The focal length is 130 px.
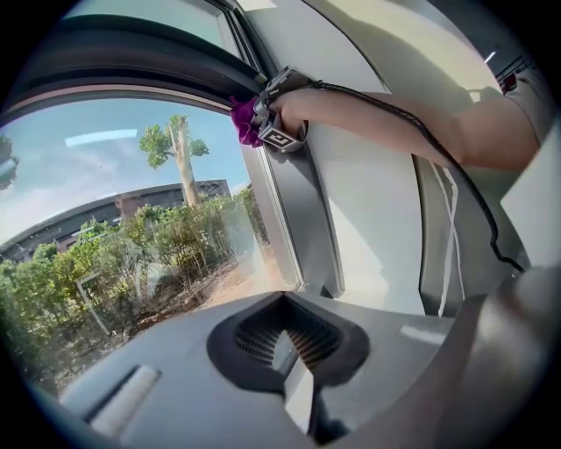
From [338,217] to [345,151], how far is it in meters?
0.170

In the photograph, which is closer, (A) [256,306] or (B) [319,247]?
(A) [256,306]

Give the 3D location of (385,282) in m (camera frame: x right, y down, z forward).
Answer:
(0.293, 0.168, 0.309)

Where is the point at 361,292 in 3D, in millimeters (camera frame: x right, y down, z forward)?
(243, 212, 352)

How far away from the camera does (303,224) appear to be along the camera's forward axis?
369 mm

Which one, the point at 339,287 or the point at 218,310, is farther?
the point at 339,287

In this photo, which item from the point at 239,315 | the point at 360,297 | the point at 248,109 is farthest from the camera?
the point at 360,297

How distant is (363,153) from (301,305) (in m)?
0.341

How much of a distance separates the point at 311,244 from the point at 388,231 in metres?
0.208

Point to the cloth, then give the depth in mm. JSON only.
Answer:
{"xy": [244, 122], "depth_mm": 254}

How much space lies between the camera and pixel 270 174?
36.5cm

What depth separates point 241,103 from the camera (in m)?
0.239

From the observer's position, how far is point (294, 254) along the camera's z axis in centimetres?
40.4

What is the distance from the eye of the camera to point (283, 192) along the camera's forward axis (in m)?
0.367

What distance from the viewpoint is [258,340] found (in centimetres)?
7.0

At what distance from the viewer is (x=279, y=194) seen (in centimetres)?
37.3

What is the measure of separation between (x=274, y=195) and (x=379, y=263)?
35.1 cm

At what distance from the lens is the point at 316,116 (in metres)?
0.165
